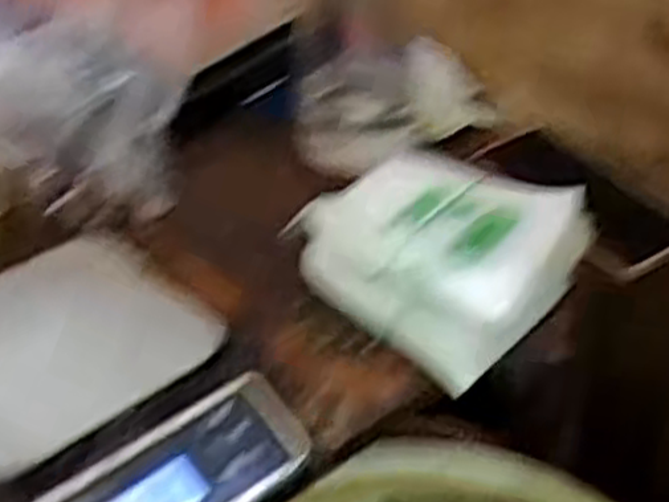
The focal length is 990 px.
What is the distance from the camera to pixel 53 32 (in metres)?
0.662

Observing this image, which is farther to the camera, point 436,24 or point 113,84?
point 436,24

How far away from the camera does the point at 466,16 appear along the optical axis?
0.741 m

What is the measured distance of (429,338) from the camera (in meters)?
0.584

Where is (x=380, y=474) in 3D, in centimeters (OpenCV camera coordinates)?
(3.2, 15.1, 66.7)

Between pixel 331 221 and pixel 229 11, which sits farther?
pixel 229 11

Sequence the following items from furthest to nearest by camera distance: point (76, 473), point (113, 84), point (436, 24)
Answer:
point (436, 24), point (113, 84), point (76, 473)

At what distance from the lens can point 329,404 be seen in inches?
22.66

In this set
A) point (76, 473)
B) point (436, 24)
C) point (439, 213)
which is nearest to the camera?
point (76, 473)

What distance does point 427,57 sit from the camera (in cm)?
78.4

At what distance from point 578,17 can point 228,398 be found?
1.168 ft

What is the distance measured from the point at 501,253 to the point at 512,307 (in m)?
0.038

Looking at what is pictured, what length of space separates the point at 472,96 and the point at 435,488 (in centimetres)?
31.6

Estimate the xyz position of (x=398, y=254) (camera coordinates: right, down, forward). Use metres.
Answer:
(0.039, 0.002, 0.602)

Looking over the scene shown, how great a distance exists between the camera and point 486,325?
55.9 cm

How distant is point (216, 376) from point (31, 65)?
0.844 feet

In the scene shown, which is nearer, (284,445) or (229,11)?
(284,445)

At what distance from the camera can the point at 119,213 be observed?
28.64 inches

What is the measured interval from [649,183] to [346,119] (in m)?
0.236

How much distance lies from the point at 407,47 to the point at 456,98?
5.9 centimetres

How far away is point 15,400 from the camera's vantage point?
0.528 m

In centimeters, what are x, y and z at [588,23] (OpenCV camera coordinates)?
(17.7, -15.9, 67.5)

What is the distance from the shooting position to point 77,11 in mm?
663
